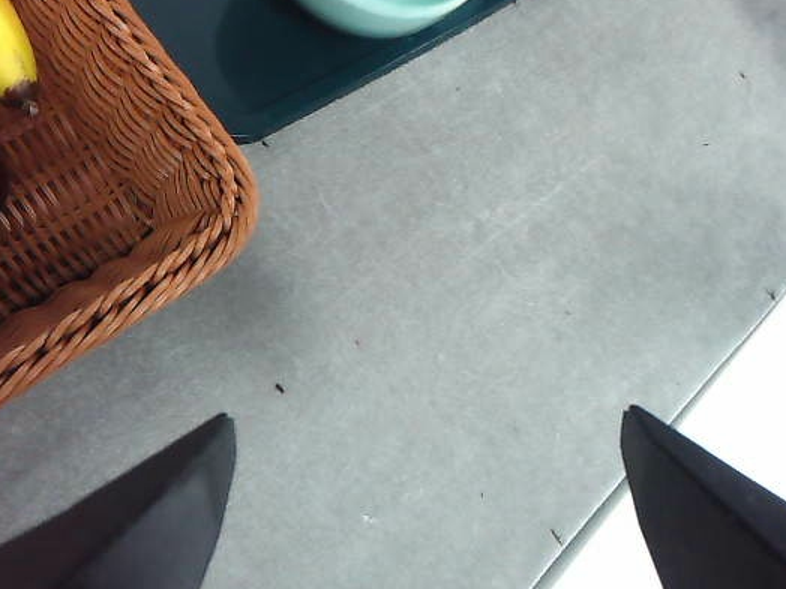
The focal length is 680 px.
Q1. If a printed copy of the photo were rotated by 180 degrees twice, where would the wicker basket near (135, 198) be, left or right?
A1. Left

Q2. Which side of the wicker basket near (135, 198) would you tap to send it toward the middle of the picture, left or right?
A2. Left

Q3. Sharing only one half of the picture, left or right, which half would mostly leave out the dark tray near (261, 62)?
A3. Right

